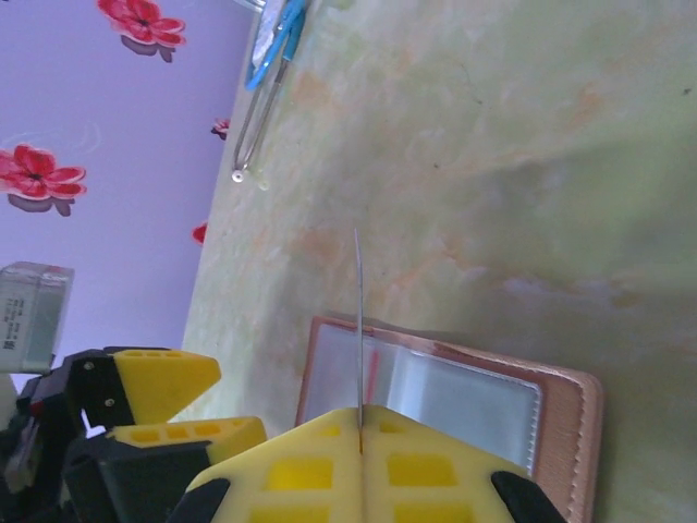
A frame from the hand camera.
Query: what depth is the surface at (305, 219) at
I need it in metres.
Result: 0.295 m
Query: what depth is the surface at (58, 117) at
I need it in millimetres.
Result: 578 mm
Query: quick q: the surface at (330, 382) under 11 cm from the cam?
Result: no
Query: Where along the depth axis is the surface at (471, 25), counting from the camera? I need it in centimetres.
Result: 18.2 cm
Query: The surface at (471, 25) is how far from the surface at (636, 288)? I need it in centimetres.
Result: 13.5 cm
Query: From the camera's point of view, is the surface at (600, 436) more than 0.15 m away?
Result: no
